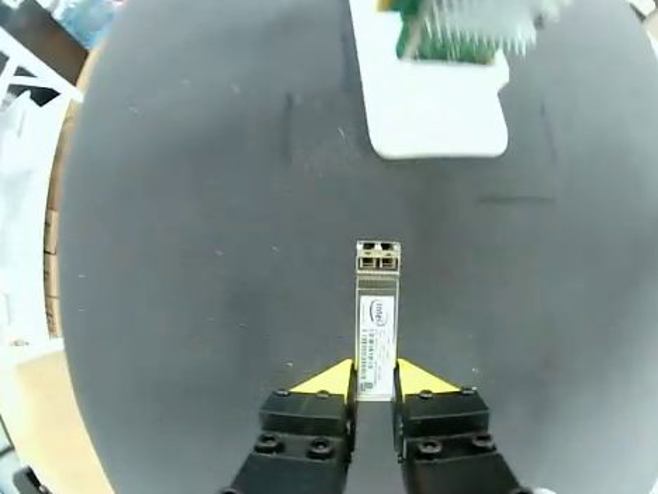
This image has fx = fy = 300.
Checking: how far is the optical module at <377, 308> from my camera right now? Round it. Say it as you would aloud. Answer: Ten centimetres.
I'm trying to tell which is farther from the camera, the spot at pixel <272, 133> or the spot at pixel <342, 391>. Answer: The spot at pixel <272, 133>.
For this image, is the spot at pixel <439, 263> less than 7.6 centimetres away from the camera? (Y/N) Answer: N.
Is it the spot at pixel <197, 166> or the spot at pixel <402, 26> that's closer to the camera? Answer: The spot at pixel <402, 26>.
What's the camera's distance to the spot at pixel <153, 165>? Round it. Say it as you would aloud. Answer: Fifteen centimetres.
If you measured straight from the spot at pixel <197, 166> to the spot at pixel <571, 439> with a ruler, what would you get? Round it. Say it as you would aloud. Answer: Thirty-two centimetres.
Range to the spot at pixel <571, 439>? Round it. Say it as you would aloud. Answer: Thirteen centimetres.
